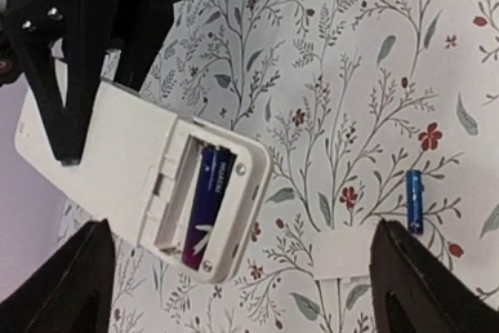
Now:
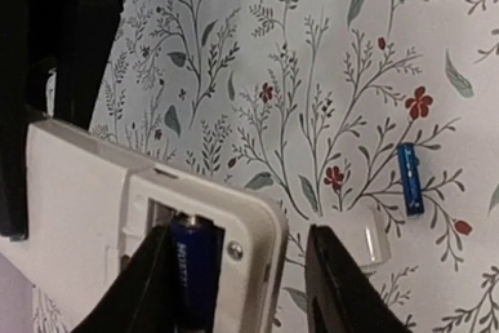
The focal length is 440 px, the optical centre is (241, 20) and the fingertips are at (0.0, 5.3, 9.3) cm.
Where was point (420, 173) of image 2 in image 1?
[424, 198]
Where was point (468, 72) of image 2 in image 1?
[476, 113]
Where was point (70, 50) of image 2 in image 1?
[136, 37]
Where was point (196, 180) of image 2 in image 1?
[224, 130]
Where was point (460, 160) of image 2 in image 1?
[460, 190]
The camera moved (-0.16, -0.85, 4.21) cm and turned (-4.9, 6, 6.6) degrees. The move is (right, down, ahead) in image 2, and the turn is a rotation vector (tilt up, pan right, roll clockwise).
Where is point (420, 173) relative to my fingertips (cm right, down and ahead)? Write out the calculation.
In image 1: (424, 198)
Lens distortion: too large to triangulate
Estimated depth ≈ 23.0 cm
Right of the camera ≈ 10.4 cm
Down from the camera ≈ 8.8 cm
From the fingertips = (right, down, depth) - fingertips = (10.4, 8.8, 23.0) - (0.0, 5.3, 9.3) = (10.4, 3.5, 13.7) cm
Between the fingers? no
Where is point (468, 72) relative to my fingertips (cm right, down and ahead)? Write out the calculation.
In image 1: (476, 113)
Lens distortion: too large to triangulate
Estimated depth ≈ 22.8 cm
Right of the camera ≈ 13.0 cm
Down from the camera ≈ 3.0 cm
From the fingertips = (right, down, depth) - fingertips = (13.0, 3.0, 22.8) - (0.0, 5.3, 9.3) = (13.0, -2.3, 13.5) cm
Between the fingers? no
